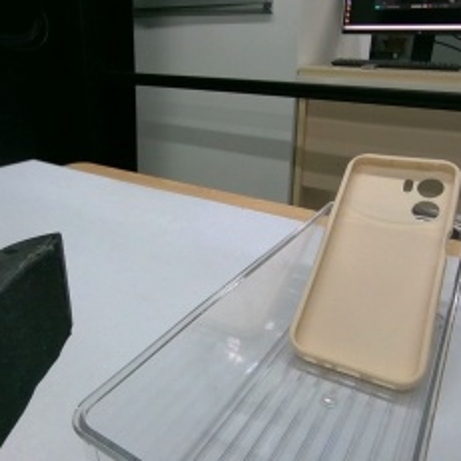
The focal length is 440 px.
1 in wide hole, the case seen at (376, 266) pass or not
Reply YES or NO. NO.
